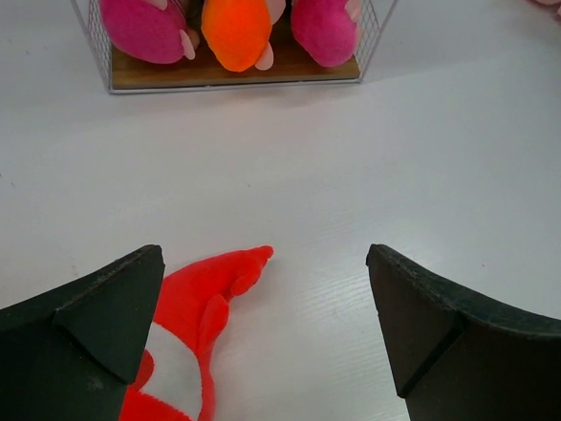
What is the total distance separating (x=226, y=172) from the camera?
0.39 m

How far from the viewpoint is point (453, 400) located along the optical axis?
3.20 inches

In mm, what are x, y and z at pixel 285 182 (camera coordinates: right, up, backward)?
(5, 29, -396)

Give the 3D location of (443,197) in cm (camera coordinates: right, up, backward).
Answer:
(18.2, 1.5, -41.5)

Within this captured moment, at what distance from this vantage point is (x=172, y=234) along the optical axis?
35.8 centimetres

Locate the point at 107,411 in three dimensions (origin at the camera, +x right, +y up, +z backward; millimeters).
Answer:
(-48, -56, -102)

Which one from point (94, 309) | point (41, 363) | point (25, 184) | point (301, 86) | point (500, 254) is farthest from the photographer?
point (301, 86)

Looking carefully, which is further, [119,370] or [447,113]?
[447,113]

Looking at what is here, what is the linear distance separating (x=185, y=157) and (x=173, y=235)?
86 mm

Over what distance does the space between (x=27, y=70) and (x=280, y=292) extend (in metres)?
0.37

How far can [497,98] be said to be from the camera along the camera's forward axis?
48.7 cm

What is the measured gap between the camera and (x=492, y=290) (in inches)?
14.89

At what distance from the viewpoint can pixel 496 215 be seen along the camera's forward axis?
415 millimetres

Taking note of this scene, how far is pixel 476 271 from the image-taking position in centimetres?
38.4

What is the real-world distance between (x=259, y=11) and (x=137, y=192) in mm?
208

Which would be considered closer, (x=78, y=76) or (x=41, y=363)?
(x=41, y=363)

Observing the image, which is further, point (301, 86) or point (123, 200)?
point (301, 86)

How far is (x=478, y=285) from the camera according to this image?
37.8 centimetres

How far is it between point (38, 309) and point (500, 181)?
472 millimetres

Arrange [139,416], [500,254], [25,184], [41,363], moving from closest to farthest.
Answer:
[41,363]
[139,416]
[25,184]
[500,254]

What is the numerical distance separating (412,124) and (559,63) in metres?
0.28

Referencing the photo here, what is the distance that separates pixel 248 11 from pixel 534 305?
0.40 m

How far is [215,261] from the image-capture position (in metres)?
0.30
